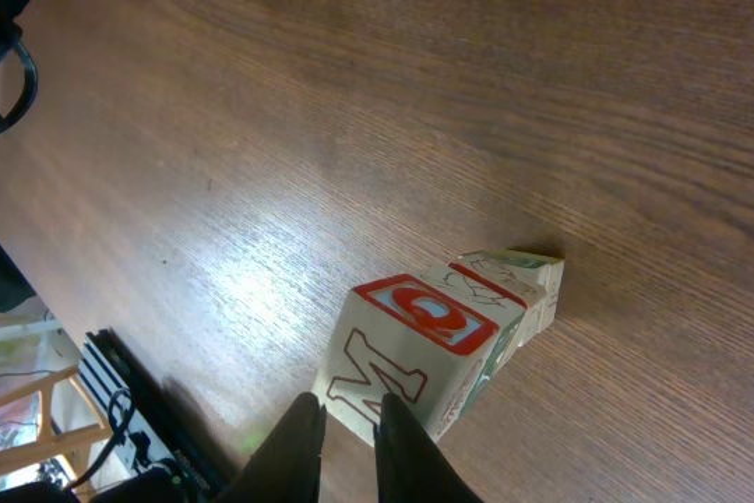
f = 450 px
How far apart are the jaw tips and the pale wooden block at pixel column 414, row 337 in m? Right now, the pale wooden block at pixel column 414, row 337 is 0.023 meters from the gripper tips.
